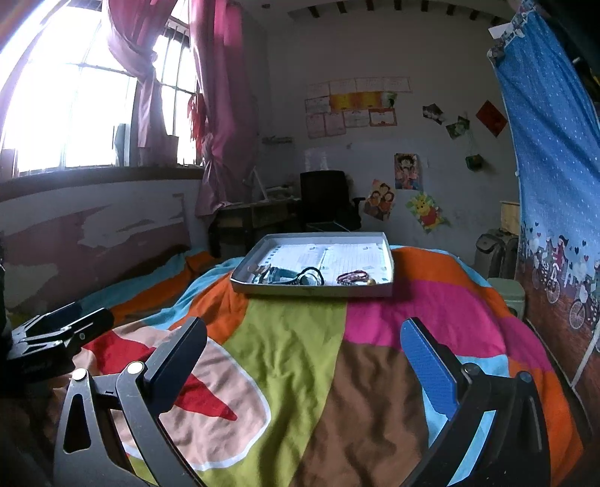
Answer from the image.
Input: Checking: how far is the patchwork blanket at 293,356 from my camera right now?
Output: 0.38 m
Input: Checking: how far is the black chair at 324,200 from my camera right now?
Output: 2.08 m
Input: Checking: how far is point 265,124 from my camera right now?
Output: 2.22 m
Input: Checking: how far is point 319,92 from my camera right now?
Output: 2.05 m
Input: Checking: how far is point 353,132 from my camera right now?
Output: 2.06 m
